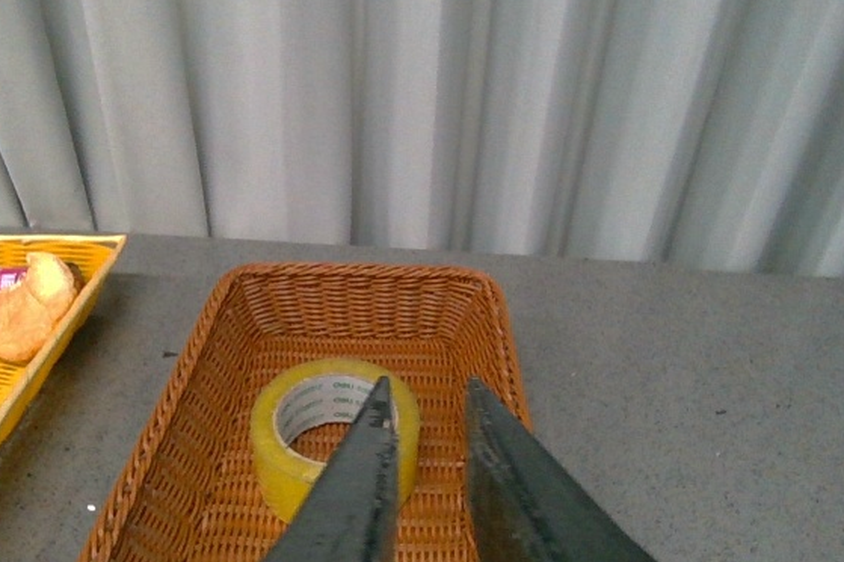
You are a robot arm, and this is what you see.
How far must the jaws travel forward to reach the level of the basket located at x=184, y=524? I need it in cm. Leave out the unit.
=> 16.0
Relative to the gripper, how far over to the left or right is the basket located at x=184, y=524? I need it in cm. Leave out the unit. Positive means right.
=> -11.9
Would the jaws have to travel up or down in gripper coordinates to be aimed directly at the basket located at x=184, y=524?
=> down
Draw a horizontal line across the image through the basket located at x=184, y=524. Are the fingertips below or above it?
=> above
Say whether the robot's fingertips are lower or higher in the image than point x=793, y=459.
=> higher
